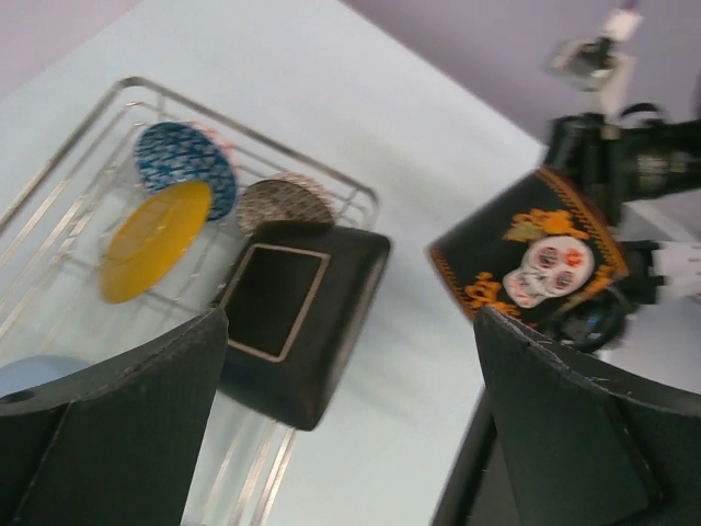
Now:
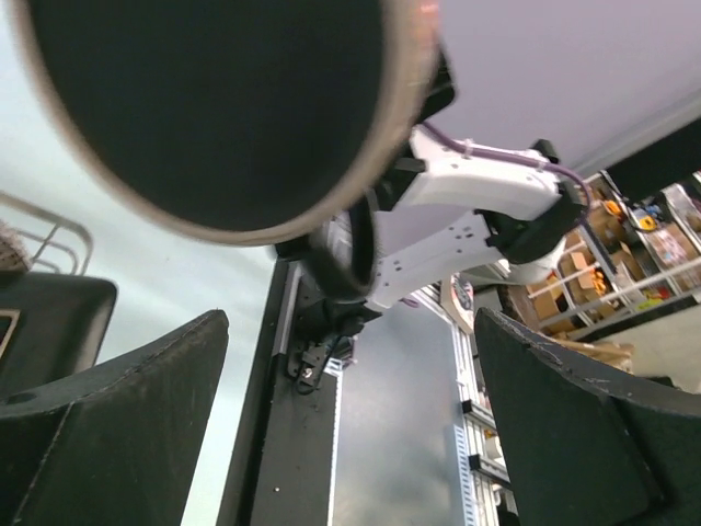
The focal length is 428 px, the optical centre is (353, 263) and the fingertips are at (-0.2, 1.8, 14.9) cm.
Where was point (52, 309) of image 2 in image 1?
[347, 256]
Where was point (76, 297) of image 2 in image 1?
[362, 248]
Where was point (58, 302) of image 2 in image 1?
[351, 251]
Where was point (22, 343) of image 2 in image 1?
[327, 279]
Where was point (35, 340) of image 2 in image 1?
[335, 278]
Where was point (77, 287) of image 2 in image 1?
[363, 241]
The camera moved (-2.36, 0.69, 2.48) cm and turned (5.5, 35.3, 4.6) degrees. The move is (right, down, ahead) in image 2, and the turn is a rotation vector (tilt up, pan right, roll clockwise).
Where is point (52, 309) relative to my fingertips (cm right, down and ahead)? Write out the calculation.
Same point in image 1: (347, 256)
Lens distortion: small, but the parallax is too slight for a reliable depth
Estimated depth ≈ 28.4 cm
Right of the camera ≈ -20.2 cm
Down from the camera ≈ 3.1 cm
From the fingertips = (right, down, depth) - fingertips = (-20.2, 3.1, 28.4) - (-0.2, 1.8, 14.9) = (-20.0, 1.3, 13.5) cm
Would closing now pinch that exact spot? no
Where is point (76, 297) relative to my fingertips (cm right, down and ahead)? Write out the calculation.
Same point in image 1: (362, 248)
Lens distortion: small, but the parallax is too slight for a reliable depth
Estimated depth ≈ 29.4 cm
Right of the camera ≈ -19.2 cm
Down from the camera ≈ 2.4 cm
From the fingertips = (right, down, depth) - fingertips = (-19.2, 2.4, 29.4) - (-0.2, 1.8, 14.9) = (-19.0, 0.6, 14.5) cm
Would closing now pinch that exact spot? no
